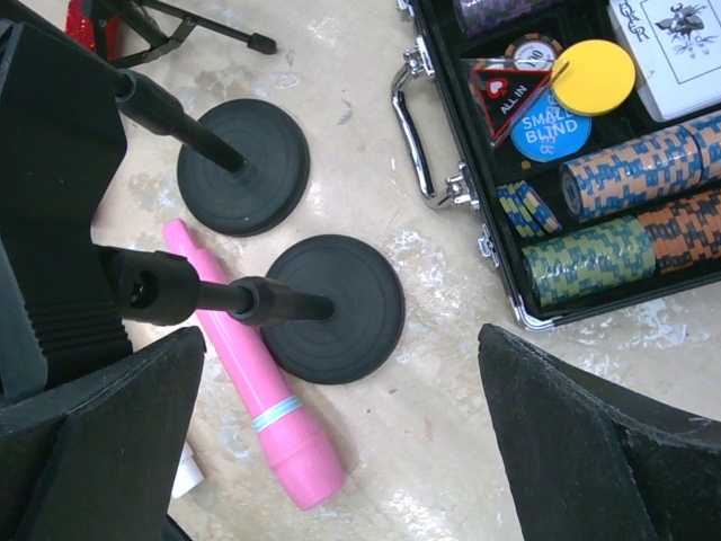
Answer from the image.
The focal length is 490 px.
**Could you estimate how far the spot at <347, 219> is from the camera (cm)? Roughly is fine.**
37

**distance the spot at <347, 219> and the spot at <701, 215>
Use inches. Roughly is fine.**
9

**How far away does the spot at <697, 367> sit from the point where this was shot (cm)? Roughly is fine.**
32

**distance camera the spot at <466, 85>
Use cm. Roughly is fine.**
34

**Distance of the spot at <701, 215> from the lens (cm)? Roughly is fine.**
28

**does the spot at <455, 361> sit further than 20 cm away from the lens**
yep

